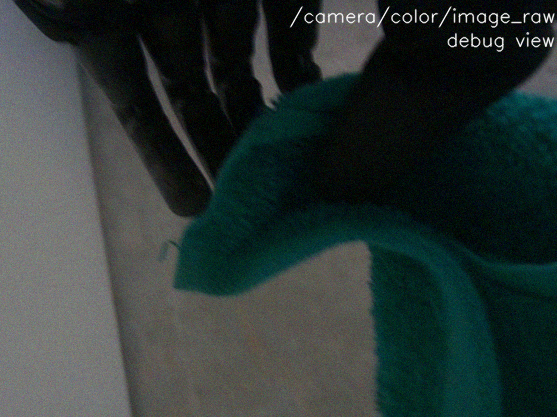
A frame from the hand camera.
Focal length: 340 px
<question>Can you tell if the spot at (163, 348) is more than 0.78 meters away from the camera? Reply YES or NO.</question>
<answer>NO</answer>
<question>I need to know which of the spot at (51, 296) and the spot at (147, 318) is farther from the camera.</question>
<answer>The spot at (147, 318) is further away.</answer>
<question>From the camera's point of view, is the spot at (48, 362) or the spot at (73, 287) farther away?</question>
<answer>The spot at (73, 287) sits farther back.</answer>
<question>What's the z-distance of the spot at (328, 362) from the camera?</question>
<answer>0.527 meters.</answer>
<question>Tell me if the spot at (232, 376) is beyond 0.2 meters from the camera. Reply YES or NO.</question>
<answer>YES</answer>
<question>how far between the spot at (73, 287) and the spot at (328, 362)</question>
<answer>About 0.404 meters.</answer>
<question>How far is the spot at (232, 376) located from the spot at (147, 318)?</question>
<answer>About 0.175 meters.</answer>
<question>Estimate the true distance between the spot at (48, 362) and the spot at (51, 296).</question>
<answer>Looks like 0.086 meters.</answer>
